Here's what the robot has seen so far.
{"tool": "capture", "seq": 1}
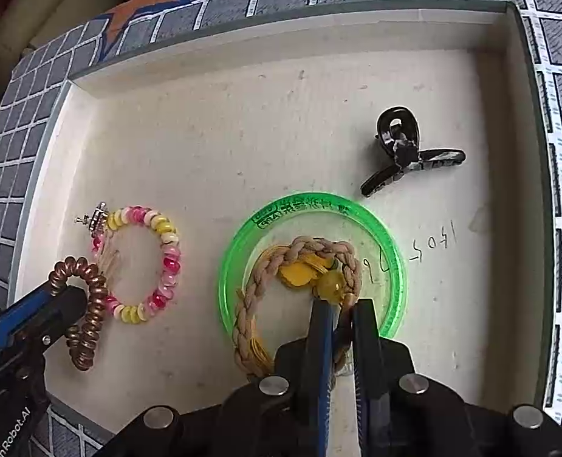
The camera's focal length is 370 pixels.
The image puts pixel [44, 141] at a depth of 23 cm.
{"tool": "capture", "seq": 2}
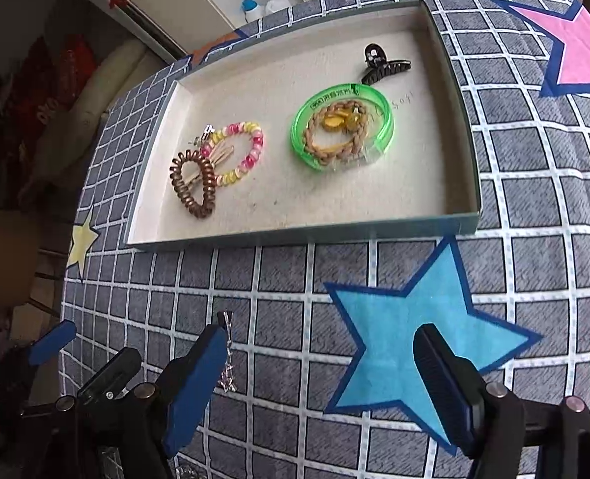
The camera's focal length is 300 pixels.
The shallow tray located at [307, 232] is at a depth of 18 cm.
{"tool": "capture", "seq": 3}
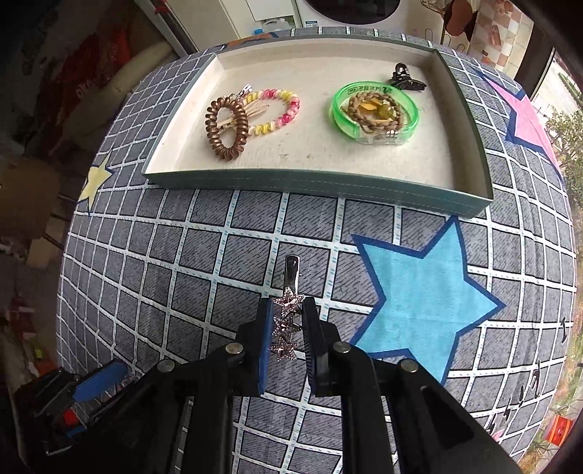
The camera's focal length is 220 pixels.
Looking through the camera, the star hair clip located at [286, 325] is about 12 cm away.
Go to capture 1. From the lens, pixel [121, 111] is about 24 cm away.
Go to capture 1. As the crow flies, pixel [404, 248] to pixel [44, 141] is 25 cm.
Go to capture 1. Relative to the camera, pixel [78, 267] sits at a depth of 18 cm.
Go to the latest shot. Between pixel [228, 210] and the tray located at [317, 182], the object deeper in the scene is pixel [228, 210].
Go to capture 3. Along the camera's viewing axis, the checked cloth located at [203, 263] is 17 cm out.
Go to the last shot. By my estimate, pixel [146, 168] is 17 cm from the camera.
